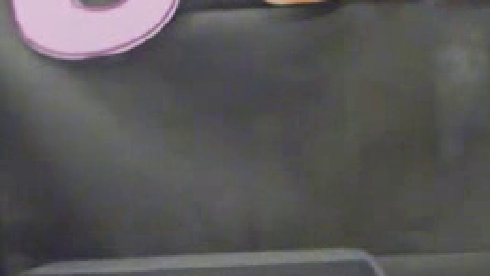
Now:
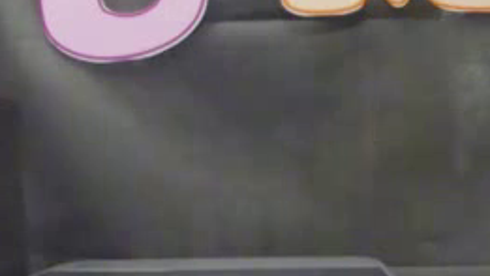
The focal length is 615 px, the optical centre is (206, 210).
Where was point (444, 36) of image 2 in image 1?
[424, 20]
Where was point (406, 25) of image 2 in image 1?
[385, 9]
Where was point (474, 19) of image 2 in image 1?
[454, 1]
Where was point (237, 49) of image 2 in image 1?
[213, 40]
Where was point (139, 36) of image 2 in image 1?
[113, 30]
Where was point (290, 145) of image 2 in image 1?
[270, 136]
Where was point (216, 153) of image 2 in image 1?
[196, 146]
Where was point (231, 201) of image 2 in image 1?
[213, 196]
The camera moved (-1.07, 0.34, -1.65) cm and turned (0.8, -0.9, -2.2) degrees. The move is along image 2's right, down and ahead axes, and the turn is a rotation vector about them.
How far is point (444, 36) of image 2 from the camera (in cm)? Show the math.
Same point in image 1: (424, 20)
Lens distortion: too large to triangulate
Estimated depth ≈ 73.3 cm
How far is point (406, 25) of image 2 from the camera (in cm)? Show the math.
Same point in image 1: (385, 9)
Lens distortion: too large to triangulate
Estimated depth ≈ 73.8 cm
